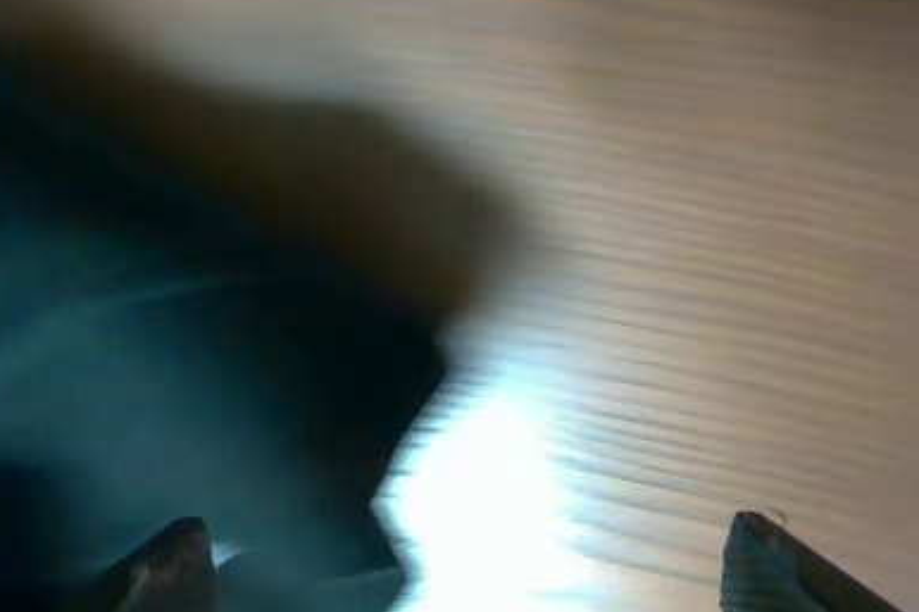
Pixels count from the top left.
Which direction, left or right, aligns the end effector with the dark cloth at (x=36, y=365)?
left
